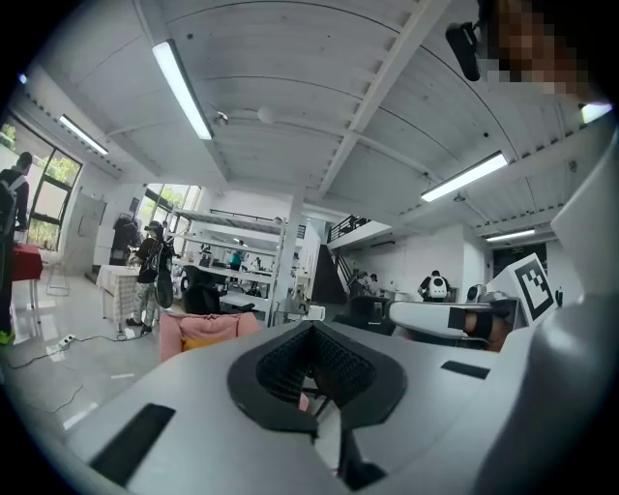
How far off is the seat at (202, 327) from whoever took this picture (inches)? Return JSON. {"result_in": 27.9}
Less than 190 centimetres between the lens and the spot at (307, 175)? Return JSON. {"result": false}
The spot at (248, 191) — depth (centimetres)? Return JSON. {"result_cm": 283.9}
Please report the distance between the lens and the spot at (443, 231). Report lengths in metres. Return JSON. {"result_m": 3.176}
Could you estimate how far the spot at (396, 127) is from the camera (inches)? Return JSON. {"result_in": 47.3}
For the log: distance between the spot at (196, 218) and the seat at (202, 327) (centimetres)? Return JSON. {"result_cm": 237.1}
